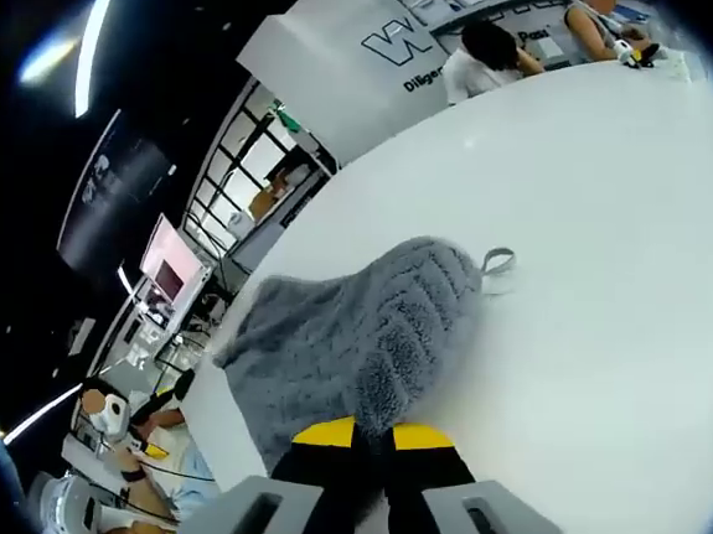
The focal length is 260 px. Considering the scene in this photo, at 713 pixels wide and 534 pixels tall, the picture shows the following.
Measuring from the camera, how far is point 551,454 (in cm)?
6.5

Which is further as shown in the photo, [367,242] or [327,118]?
[327,118]

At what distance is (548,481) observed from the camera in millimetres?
56

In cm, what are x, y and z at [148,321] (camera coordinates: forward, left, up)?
(448.7, 479.8, -107.7)

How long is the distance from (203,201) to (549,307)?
631.4 centimetres

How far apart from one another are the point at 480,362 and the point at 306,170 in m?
2.90

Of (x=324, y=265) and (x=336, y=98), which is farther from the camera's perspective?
(x=336, y=98)

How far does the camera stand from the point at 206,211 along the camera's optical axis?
17.167 ft

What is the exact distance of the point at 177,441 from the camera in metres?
0.74

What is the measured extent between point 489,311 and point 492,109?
556 mm

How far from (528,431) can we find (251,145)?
4.68m

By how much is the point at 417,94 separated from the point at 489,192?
2529 millimetres

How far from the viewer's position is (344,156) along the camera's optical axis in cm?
288.3

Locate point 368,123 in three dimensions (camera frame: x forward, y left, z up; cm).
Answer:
(251.1, -11.1, 155.6)

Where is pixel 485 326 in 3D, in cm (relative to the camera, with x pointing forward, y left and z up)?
(14.0, -7.7, -3.4)

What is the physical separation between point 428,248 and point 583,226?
124mm

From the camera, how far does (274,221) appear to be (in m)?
2.34

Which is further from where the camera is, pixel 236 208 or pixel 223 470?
pixel 236 208

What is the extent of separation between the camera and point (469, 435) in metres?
0.10

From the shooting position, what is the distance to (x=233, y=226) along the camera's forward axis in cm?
289.5

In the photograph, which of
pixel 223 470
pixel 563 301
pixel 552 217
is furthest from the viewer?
pixel 223 470

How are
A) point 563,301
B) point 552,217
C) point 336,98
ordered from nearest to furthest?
point 563,301, point 552,217, point 336,98

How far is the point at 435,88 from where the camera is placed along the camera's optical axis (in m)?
2.00
